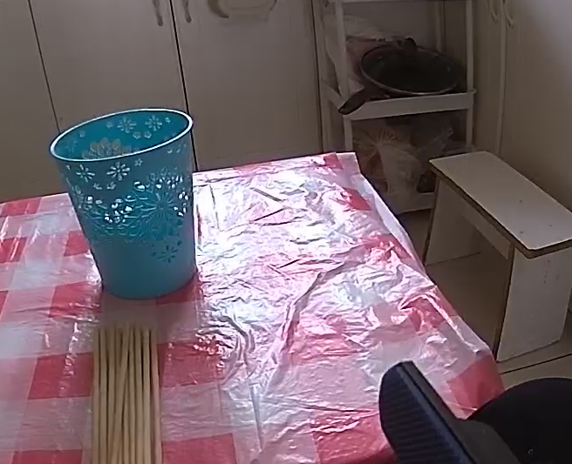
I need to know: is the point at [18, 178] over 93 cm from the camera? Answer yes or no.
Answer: Yes
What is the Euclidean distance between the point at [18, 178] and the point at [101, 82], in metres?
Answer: 0.394 m or so.
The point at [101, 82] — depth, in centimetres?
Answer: Roughly 133.3 cm from the viewpoint.
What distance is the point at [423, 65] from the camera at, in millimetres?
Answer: The depth is 1316 mm.
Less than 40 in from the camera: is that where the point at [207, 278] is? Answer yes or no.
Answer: Yes
